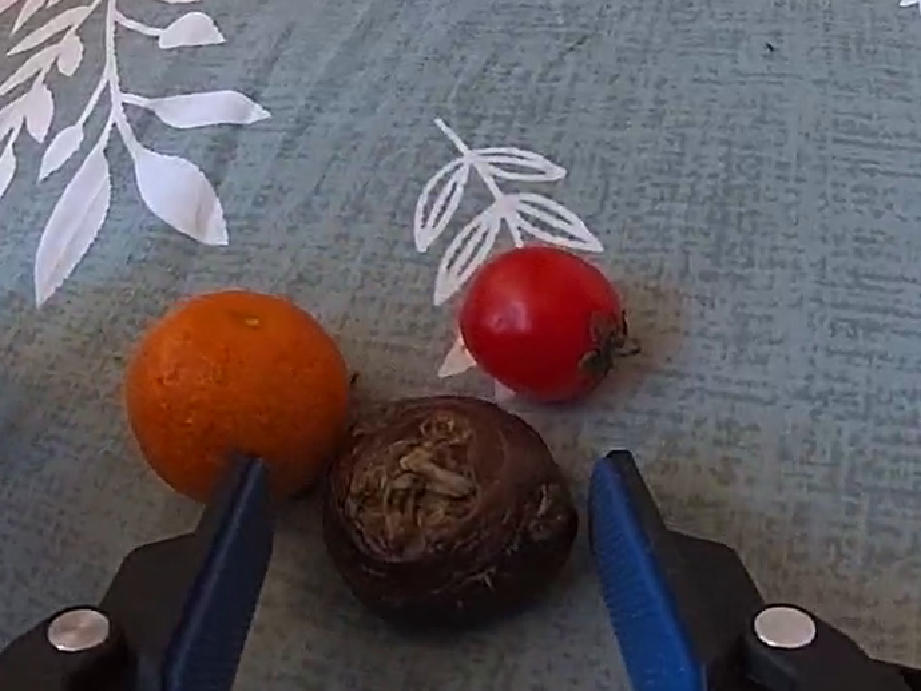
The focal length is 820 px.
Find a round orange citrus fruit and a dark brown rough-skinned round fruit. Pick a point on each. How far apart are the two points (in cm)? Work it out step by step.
Round orange citrus fruit: pixel (238, 409), depth ≈ 12.5 cm
Dark brown rough-skinned round fruit: pixel (448, 527), depth ≈ 11.2 cm
Gap in the image plane ≈ 3.5 cm
Depth gap = 12.5 - 11.2 = 1.3 cm
Straight-line distance = √(gap in the image plane² + depth gap²) = √(3.5² + 1.3²) = 3.7 cm
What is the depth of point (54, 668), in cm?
6.9
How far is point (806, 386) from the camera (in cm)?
13.2
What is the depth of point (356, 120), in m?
0.20
